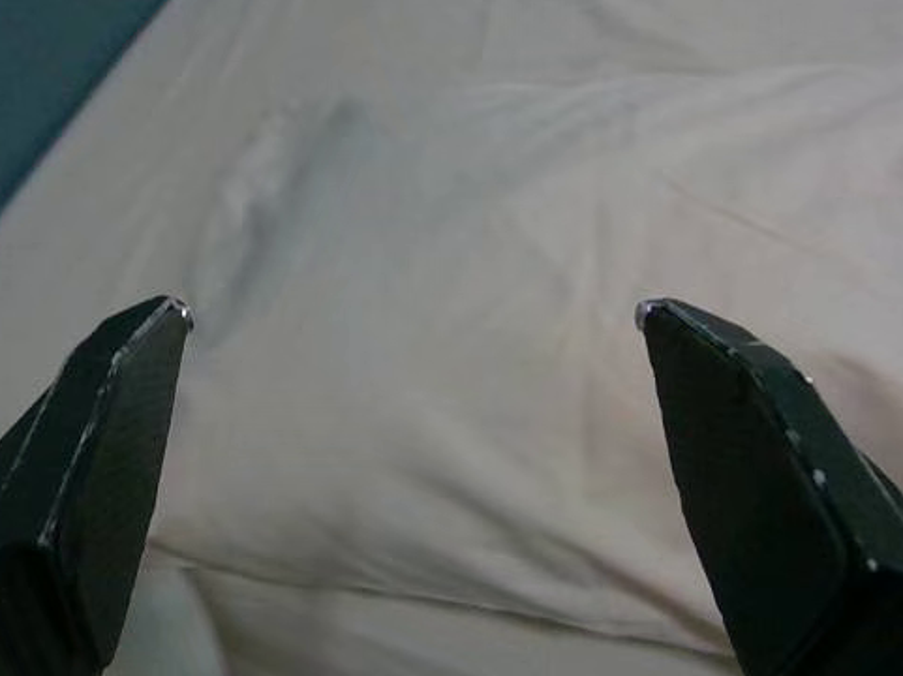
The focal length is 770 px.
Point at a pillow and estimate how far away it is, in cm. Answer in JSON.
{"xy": [419, 415], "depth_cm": 33.8}
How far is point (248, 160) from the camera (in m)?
0.662
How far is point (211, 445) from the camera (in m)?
0.391
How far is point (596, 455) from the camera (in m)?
0.306
